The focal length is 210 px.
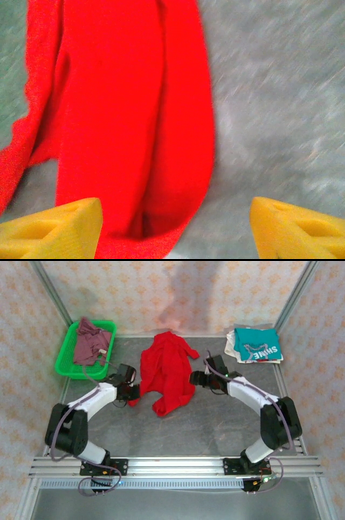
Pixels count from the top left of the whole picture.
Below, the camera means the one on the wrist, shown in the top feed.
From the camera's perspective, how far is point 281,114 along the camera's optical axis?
0.560 feet

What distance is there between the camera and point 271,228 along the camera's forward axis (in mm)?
74

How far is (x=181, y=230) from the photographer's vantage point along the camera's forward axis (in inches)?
6.74

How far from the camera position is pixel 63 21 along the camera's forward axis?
0.804ft

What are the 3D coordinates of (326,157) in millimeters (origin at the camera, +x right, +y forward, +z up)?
(113, 156, -22)

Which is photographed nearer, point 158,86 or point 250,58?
point 250,58

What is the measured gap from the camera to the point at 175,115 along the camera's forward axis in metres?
0.203

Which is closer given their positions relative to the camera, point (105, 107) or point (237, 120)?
point (237, 120)

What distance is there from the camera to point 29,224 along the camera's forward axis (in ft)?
0.227

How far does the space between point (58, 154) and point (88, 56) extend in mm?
130

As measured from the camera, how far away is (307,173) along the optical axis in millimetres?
159

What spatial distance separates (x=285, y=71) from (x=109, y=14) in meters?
0.186

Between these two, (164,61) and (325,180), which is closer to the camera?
(325,180)

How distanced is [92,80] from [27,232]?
0.593 ft

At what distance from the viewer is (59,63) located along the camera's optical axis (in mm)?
256

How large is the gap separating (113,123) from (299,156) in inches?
6.60

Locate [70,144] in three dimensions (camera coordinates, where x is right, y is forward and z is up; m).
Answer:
(-0.106, 0.213, -0.017)
